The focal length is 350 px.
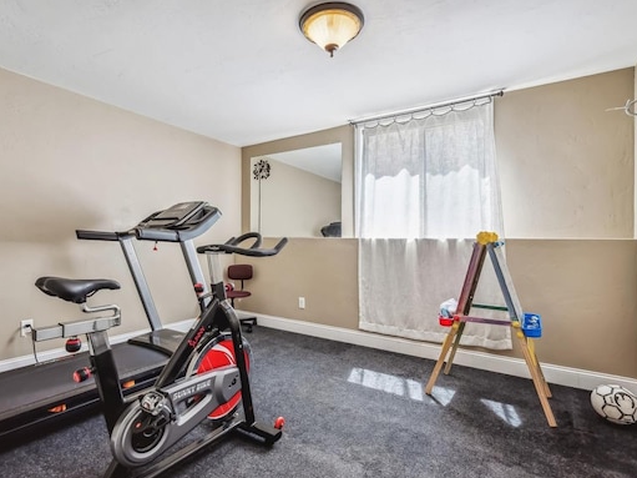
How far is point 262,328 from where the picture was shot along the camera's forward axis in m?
4.28

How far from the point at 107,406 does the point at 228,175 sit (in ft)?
11.4

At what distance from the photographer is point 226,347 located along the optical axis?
6.83 feet

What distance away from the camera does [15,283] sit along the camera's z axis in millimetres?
2541

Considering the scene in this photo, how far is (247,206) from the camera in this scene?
15.2 ft

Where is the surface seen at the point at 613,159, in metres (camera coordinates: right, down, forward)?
(2.20, -0.60, 2.77)

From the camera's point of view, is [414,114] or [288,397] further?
[414,114]

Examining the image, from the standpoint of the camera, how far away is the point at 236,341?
1914 millimetres

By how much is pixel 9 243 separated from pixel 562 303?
14.3 feet

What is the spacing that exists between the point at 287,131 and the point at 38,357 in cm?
330

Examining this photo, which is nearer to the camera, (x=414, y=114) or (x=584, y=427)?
(x=584, y=427)

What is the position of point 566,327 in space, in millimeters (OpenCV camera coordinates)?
(1930, 696, 2854)

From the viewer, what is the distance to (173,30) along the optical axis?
209 centimetres

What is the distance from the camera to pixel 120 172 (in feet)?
10.7

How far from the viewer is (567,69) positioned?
2732 mm

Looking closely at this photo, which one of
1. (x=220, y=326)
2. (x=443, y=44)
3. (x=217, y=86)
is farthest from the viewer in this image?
(x=217, y=86)

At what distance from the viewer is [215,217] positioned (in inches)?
86.3

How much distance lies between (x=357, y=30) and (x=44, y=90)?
259 cm

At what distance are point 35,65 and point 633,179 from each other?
4514mm

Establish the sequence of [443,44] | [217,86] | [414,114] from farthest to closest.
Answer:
1. [414,114]
2. [217,86]
3. [443,44]

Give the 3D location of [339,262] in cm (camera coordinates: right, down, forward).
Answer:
(22, 27, 390)

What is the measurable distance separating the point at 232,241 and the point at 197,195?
2.21 meters

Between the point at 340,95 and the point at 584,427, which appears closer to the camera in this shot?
the point at 584,427
